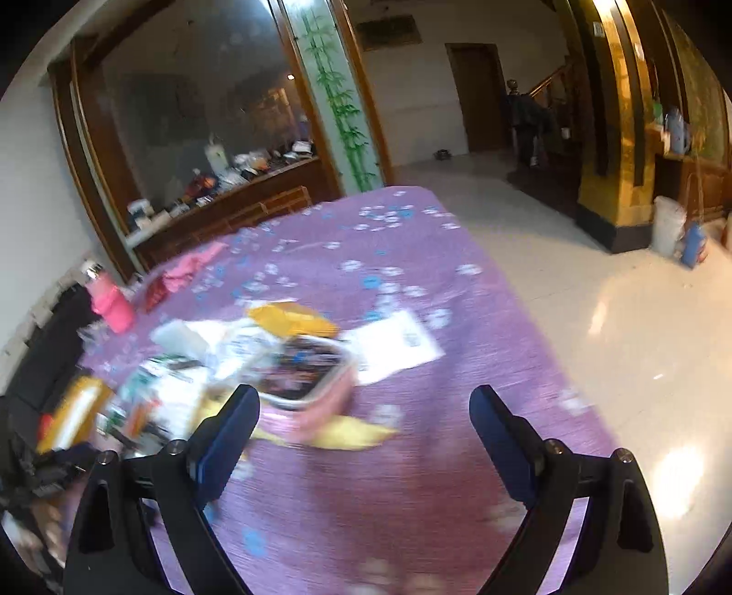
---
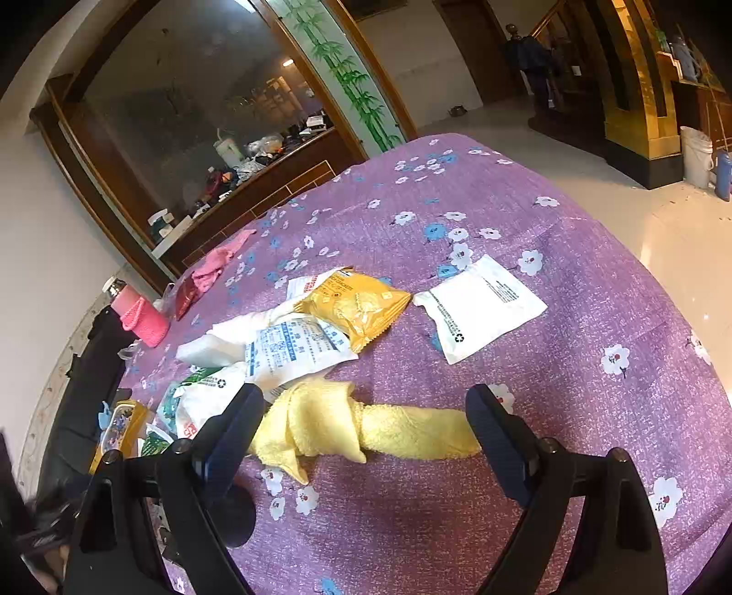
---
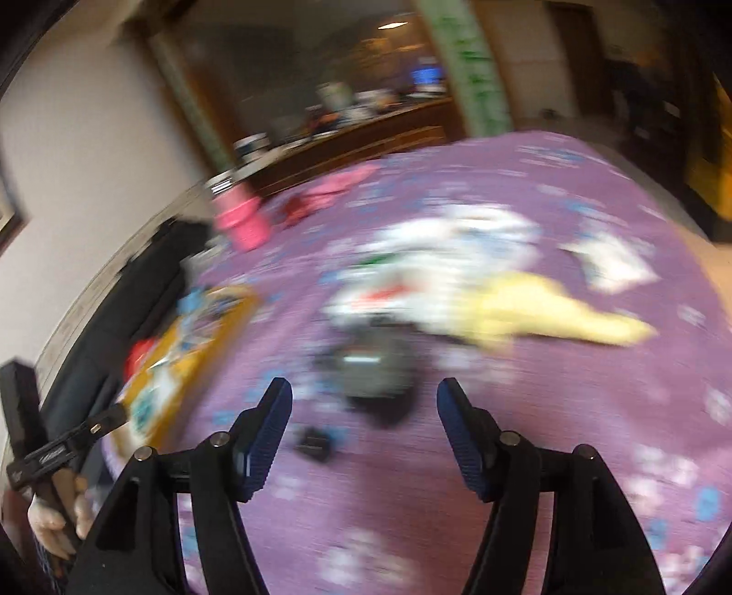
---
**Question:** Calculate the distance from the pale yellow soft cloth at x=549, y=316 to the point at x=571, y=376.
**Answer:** 4.8 centimeters

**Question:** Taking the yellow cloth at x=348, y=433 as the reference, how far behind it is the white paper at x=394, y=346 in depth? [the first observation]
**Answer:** 7.5 centimeters

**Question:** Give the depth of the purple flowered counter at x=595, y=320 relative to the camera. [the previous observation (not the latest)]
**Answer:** 12.8 centimeters

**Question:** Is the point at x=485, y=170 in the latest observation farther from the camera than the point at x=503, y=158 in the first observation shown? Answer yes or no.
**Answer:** no

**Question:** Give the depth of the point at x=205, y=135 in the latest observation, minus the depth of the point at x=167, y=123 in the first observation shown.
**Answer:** 36.4 centimeters

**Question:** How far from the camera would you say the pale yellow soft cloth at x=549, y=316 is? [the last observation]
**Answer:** 16.9 centimeters

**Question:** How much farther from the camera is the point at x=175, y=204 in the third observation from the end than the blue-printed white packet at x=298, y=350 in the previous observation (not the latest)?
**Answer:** 106.2 centimeters

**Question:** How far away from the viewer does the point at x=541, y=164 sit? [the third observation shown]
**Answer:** 39.9 centimeters

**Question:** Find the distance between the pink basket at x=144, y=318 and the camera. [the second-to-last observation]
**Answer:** 46.8 centimeters

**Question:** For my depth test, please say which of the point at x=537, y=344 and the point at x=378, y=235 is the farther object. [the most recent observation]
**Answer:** the point at x=378, y=235

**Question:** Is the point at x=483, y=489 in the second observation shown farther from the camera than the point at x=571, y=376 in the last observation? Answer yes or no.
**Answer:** no

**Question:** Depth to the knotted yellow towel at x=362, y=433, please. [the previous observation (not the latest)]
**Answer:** 13.6 centimeters

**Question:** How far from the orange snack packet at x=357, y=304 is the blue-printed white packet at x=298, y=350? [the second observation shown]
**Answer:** 5.8 centimeters

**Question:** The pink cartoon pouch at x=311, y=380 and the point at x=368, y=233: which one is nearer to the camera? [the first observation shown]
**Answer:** the pink cartoon pouch at x=311, y=380

